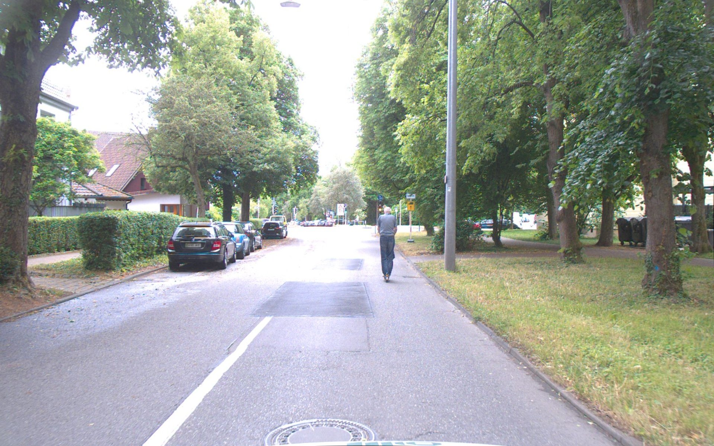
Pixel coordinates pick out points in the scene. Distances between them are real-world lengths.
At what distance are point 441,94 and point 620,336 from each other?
53.1 feet

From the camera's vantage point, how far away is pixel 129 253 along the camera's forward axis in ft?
56.7

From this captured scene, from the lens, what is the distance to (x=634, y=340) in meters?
7.42

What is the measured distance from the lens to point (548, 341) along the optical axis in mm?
7200

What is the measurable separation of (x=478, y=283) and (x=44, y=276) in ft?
35.0

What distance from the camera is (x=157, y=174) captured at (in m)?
38.4

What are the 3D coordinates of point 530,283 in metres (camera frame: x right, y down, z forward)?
(3.73, 1.36, 13.36)

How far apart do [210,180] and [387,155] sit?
12.3 metres

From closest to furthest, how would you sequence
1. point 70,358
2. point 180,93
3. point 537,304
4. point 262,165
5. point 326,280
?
1. point 70,358
2. point 537,304
3. point 326,280
4. point 180,93
5. point 262,165

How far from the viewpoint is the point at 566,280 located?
1432cm

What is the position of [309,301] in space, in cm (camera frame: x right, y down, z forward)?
(-100, 149, 1142)

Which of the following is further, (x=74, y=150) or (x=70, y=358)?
(x=74, y=150)

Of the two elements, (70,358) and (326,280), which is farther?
(326,280)

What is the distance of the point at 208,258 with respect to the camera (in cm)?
1844

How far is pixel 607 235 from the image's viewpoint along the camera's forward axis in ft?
98.9

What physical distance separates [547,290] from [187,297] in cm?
721

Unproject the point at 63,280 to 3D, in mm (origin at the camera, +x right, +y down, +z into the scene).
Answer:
(-7225, 1411, 14478)

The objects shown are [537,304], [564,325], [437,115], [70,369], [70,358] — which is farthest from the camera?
[437,115]

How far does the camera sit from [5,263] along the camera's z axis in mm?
10924

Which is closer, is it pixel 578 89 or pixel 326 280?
pixel 326 280

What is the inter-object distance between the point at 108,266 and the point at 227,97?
2297 centimetres

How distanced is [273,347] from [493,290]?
18.7 feet

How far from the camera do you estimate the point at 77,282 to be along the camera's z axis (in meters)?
14.3
